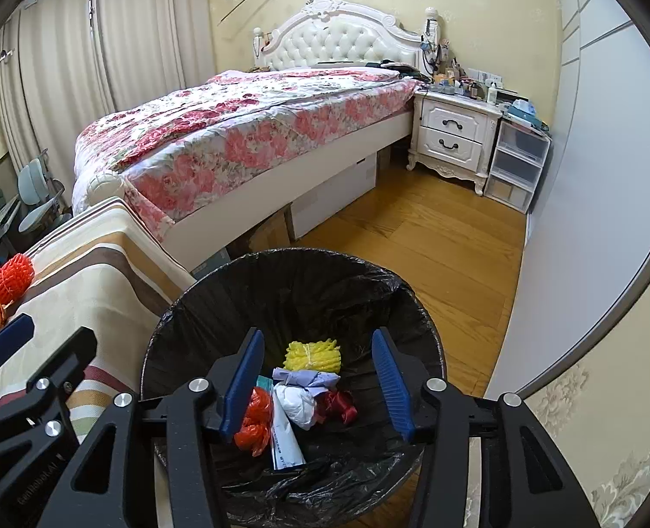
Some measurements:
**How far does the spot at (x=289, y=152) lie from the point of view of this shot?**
Around 83.6 cm

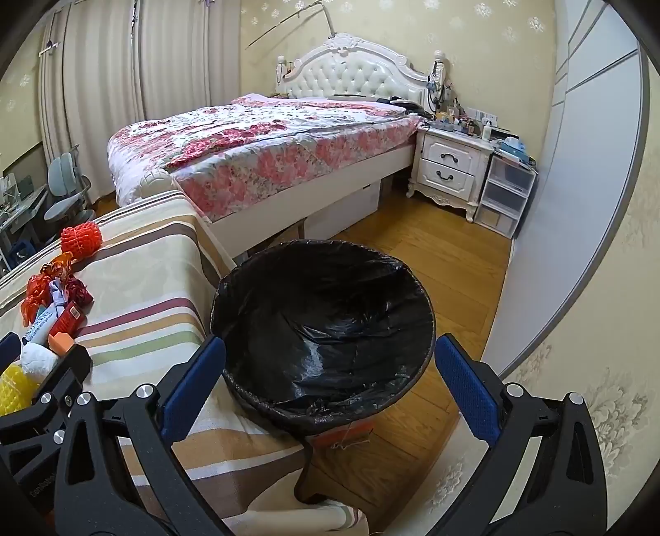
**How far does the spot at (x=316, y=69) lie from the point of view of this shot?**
Around 198.6 cm

